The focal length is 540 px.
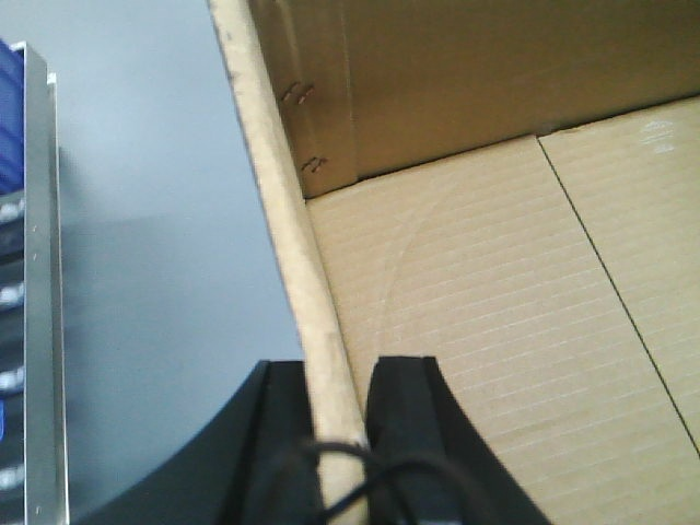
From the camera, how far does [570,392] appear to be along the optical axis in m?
0.28

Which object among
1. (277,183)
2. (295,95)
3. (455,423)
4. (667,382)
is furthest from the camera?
(667,382)

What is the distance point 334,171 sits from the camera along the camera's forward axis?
306mm

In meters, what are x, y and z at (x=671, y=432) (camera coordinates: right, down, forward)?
(0.165, 0.096, 0.268)

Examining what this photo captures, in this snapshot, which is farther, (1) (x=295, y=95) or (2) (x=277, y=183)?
(1) (x=295, y=95)

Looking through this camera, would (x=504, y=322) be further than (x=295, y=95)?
Yes

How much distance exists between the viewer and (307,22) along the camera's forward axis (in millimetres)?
189

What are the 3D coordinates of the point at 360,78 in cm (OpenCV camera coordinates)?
(1.0, -7.1, 23.9)

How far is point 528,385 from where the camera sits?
0.920ft

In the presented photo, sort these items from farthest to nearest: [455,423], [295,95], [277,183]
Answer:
1. [295,95]
2. [277,183]
3. [455,423]

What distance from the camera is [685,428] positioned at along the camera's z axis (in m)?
0.27

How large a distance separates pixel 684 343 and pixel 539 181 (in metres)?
0.12

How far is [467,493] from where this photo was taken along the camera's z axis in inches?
2.77

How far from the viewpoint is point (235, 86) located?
124 mm

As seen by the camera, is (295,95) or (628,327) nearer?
(295,95)

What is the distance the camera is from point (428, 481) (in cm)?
7.3

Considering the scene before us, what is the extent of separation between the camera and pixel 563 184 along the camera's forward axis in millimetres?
322

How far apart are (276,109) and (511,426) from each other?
0.21 metres

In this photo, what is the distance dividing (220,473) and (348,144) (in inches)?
9.09

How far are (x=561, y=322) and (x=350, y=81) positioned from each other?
17.1cm

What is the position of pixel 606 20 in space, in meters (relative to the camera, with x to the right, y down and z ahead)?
(0.126, -0.102, 0.254)

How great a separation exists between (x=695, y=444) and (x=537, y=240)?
0.12m

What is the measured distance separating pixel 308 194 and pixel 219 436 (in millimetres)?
248
